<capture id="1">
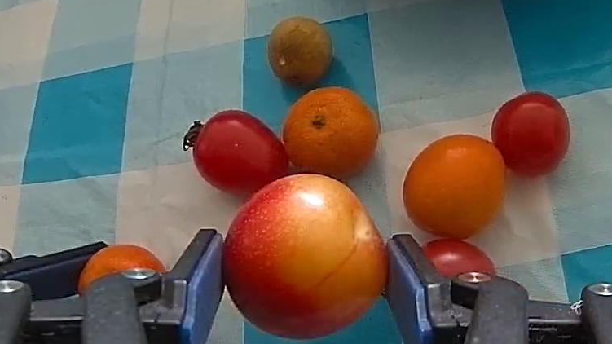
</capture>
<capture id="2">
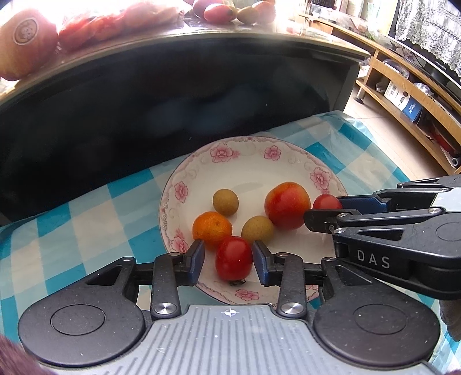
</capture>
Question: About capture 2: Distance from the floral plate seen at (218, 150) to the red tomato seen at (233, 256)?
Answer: 122 mm.

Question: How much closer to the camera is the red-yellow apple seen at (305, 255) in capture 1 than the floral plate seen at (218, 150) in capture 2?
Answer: 107 mm.

